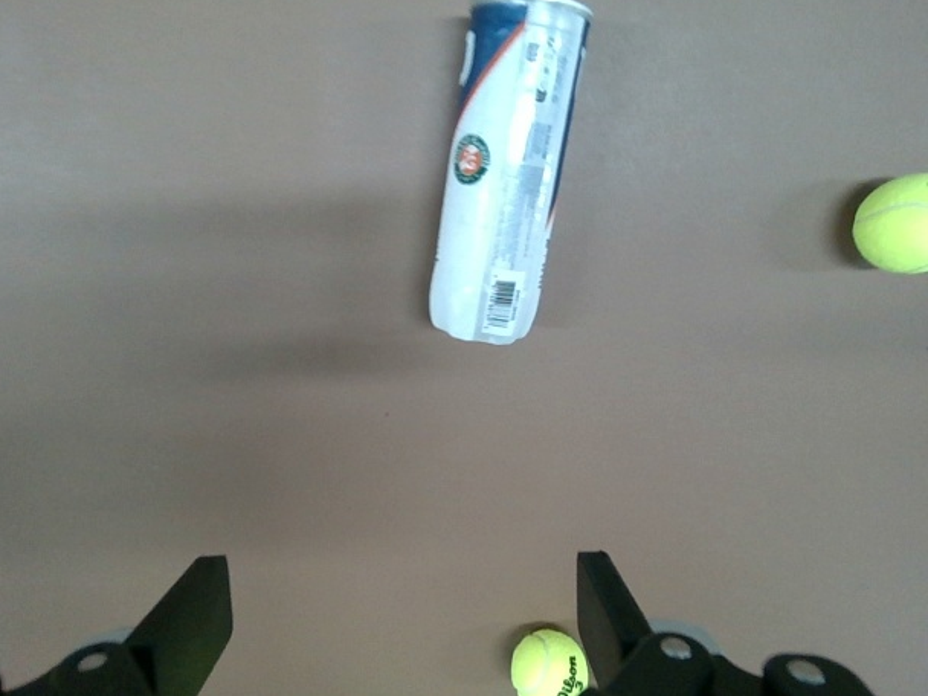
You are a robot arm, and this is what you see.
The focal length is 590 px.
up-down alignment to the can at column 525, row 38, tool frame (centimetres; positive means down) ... -21.3
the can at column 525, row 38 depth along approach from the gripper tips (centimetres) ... 19.3
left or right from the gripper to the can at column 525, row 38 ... right
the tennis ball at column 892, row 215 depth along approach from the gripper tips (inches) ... 9.3
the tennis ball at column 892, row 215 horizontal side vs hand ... right
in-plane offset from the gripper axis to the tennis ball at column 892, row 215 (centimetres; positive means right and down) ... (31.0, -12.0)
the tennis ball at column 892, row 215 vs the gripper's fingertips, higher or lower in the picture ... higher
